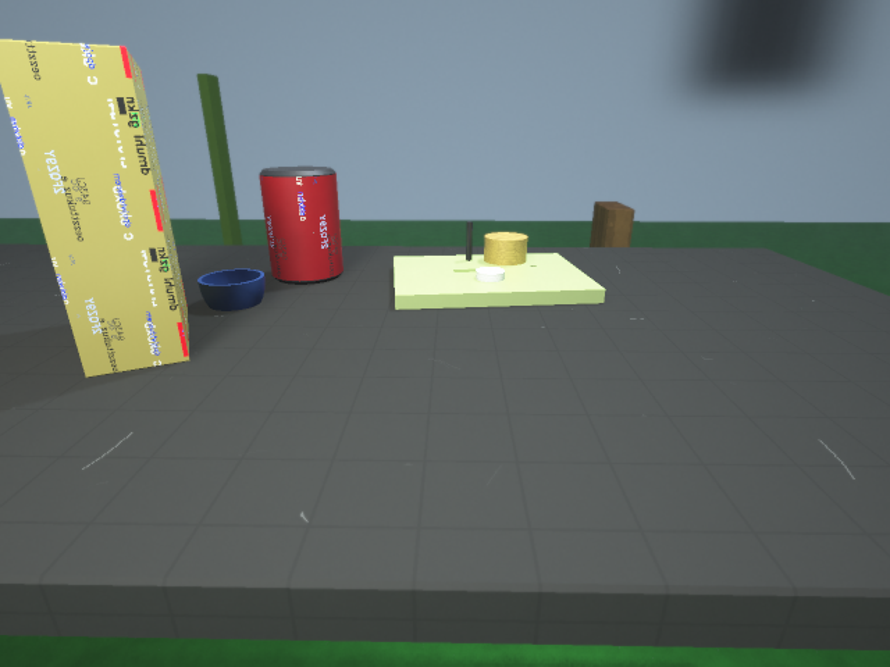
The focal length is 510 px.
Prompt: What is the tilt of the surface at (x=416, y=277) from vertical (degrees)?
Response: 90

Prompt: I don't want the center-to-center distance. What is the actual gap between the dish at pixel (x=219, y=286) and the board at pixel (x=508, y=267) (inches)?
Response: 4.6

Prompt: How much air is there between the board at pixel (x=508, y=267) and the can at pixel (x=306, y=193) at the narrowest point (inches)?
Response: 2.1

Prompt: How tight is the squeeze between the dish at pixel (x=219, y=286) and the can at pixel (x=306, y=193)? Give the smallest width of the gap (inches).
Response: 1.4

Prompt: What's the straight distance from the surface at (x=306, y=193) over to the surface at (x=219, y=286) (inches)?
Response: 4.8

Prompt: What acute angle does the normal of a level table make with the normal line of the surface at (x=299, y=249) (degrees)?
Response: 90

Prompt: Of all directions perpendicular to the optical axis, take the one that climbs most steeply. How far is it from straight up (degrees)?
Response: 22

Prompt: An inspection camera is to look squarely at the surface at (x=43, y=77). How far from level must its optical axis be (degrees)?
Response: 0

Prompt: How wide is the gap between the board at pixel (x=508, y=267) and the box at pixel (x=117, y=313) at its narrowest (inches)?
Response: 6.5

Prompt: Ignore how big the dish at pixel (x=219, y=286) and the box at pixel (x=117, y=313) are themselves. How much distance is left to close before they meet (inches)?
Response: 0.5

